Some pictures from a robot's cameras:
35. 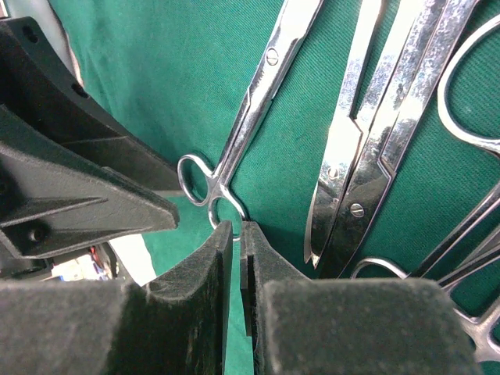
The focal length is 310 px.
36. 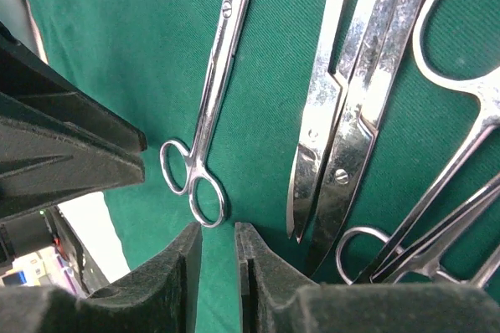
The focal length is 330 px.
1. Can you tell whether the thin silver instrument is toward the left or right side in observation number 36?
Right.
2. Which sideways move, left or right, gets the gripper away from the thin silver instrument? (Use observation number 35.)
Left.
